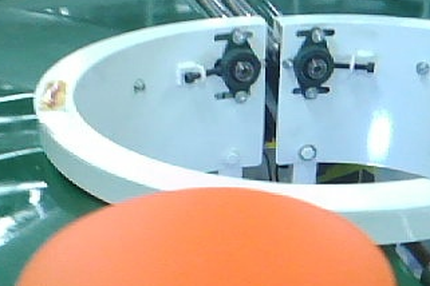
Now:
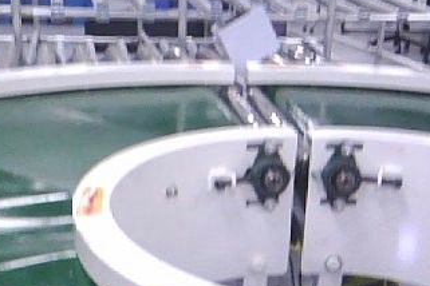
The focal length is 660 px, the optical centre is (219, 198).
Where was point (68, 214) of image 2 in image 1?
[33, 110]
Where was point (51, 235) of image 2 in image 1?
[19, 132]
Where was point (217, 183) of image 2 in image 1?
[186, 76]
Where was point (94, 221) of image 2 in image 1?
[58, 115]
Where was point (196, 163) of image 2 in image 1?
[163, 56]
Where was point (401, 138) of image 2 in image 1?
[373, 20]
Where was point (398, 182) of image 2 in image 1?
[370, 66]
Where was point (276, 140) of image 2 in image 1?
[245, 29]
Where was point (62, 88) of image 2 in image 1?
out of view
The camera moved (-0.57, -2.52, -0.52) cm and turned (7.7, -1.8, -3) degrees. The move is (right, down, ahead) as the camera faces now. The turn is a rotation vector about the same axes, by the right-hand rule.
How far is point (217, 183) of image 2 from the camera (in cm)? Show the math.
Match in image 1: (186, 76)
Lens distortion: small
Without the rotation = (186, 76) rotated by (-7.7, 1.8, 3) degrees = (211, 165)
Parallax in y = 165 - 183 = -18 px
Pixels from centre = 165 - 198 = -33 px
Depth = (focal length · move down - pixels from centre · move ahead) / parallax = (660 · (-2.52) - (-33) · (-0.52)) / (-18) = (-1663.2 - 17.16) / (-18) = -1680.36 / (-18) = 93.4 cm
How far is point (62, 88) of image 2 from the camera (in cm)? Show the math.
Match in image 1: out of view, so can't triangulate
Estimated depth ≈ 132.8 cm
